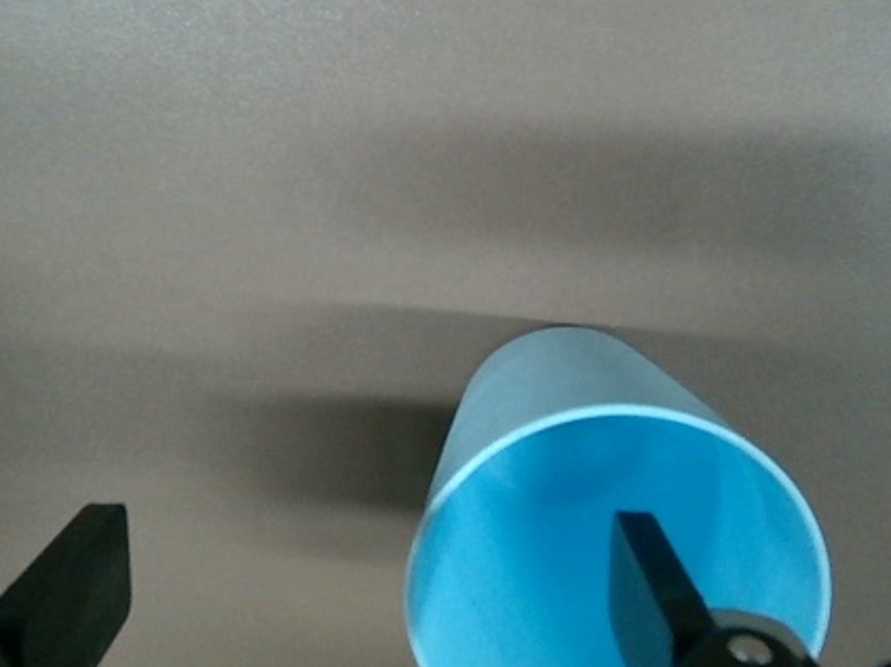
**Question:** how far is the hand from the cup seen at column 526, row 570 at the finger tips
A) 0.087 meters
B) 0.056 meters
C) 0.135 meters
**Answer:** B

